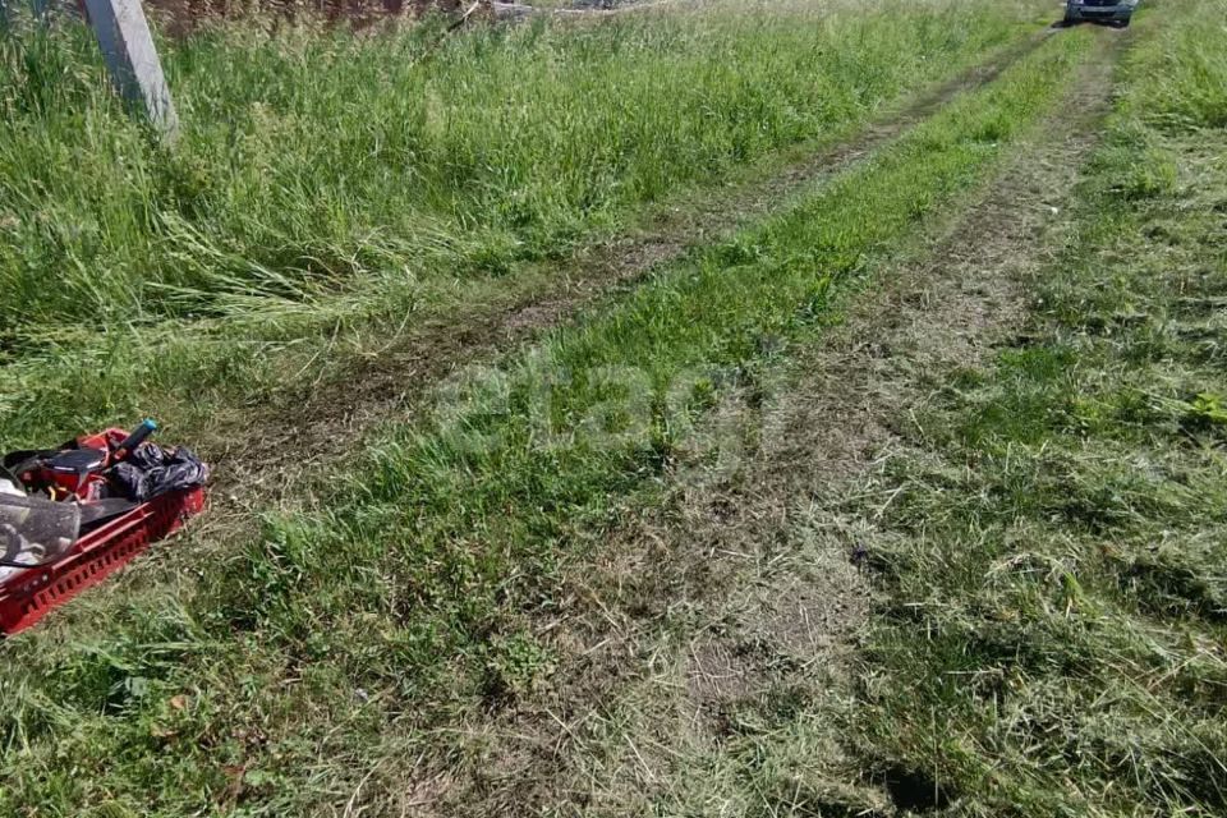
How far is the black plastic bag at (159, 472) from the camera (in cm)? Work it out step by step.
Edge pixels: (112, 491), (206, 464)
Real size across the view: about 38.1 cm
Size in pixels = sqrt((206 - 112)^2 + (491 - 464)^2) = 98 px
Focal length: about 640 px
Distance from the camera = focal length * real size / size in pixels = 640 * 38.1 / 98 = 248.8 cm
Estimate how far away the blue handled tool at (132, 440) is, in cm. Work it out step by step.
Edge pixels: (112, 461), (155, 420)
Real size across the view: about 23.3 cm
Size in pixels = sqrt((155 - 112)^2 + (461 - 420)^2) = 59 px
Distance from the camera = focal length * real size / size in pixels = 640 * 23.3 / 59 = 252.7 cm
